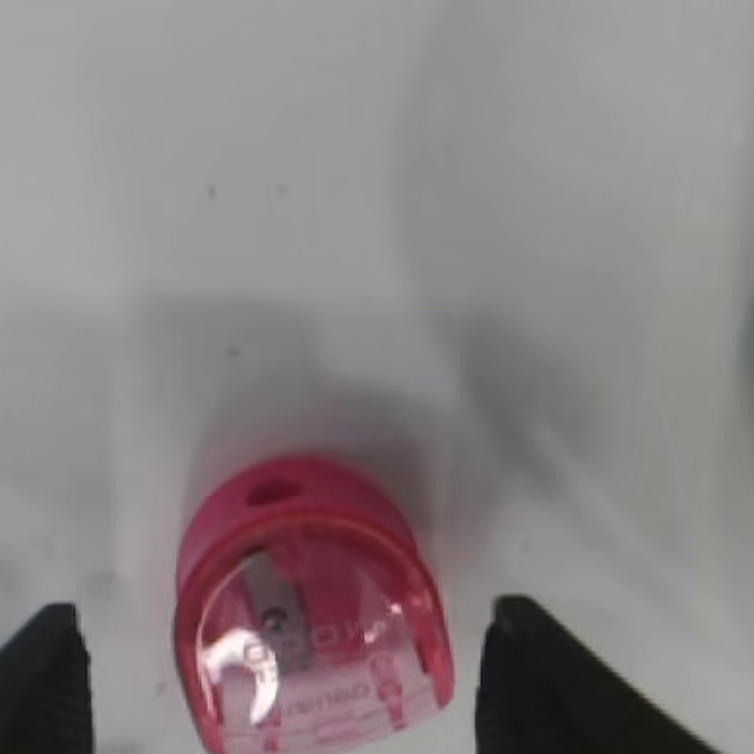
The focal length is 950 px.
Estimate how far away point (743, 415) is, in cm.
13.7
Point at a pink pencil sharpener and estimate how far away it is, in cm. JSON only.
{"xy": [311, 621], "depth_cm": 12.4}
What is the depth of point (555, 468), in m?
0.138
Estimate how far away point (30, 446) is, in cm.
13.0
